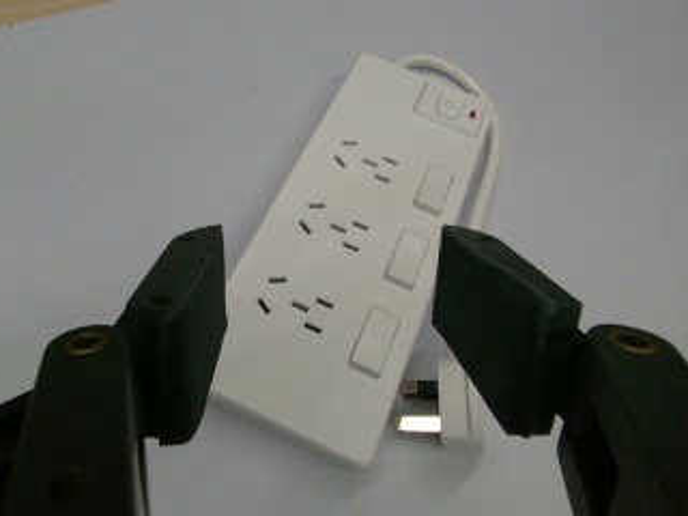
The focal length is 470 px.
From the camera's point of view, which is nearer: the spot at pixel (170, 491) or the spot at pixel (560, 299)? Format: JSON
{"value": "spot at pixel (560, 299)"}
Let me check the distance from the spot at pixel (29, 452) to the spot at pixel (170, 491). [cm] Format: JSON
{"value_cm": 15.9}
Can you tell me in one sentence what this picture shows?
A white power strip with three sets of socket holes and three switches lies on a pale surface with its cord and plug beside it, seen between two dark gripper fingers.
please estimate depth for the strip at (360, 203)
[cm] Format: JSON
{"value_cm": 23.2}
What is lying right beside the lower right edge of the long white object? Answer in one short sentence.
A plug with metal prongs is lying next to it.
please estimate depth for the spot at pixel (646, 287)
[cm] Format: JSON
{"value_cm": 26.6}
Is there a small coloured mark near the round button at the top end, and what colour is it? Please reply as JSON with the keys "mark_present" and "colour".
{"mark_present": true, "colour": "red"}
